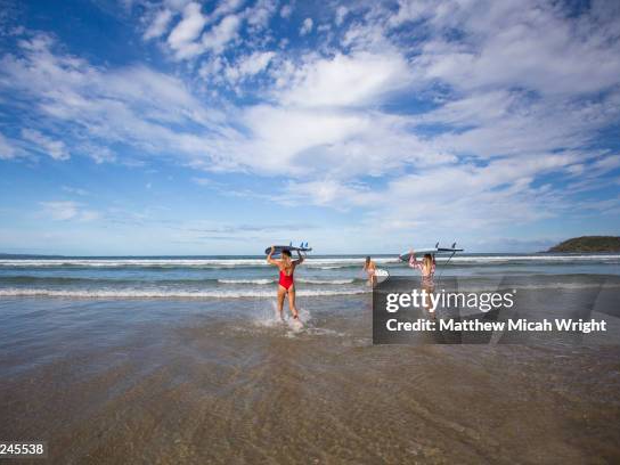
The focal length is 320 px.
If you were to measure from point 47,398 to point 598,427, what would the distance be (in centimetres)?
759

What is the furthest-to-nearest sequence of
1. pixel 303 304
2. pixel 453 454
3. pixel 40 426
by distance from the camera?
pixel 303 304, pixel 40 426, pixel 453 454

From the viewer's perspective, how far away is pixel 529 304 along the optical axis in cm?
1289

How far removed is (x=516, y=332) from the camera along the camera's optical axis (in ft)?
29.2

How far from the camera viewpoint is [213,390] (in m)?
5.22

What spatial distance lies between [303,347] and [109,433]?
441cm

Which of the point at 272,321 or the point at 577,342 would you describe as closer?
the point at 577,342

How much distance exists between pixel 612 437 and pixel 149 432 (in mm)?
5359

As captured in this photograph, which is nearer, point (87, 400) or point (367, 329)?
point (87, 400)

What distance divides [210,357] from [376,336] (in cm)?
427

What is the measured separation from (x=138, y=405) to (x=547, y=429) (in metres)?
5.37

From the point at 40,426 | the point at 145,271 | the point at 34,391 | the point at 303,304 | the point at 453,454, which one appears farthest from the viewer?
the point at 145,271

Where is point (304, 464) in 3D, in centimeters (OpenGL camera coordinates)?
(-5, -237, -329)

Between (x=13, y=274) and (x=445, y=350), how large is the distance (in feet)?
122

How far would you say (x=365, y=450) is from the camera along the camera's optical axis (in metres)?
3.49

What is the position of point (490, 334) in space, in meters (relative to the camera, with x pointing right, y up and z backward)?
(4.88, -2.78, -8.75)

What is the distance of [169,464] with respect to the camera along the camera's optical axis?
3342 millimetres

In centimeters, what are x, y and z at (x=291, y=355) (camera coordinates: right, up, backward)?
(-41, -270, -708)

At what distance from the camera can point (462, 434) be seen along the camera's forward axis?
3.73 meters

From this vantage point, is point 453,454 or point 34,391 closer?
point 453,454

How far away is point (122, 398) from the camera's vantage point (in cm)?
493

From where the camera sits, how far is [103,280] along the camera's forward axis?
23.8m

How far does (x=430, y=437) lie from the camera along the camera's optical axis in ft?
12.2
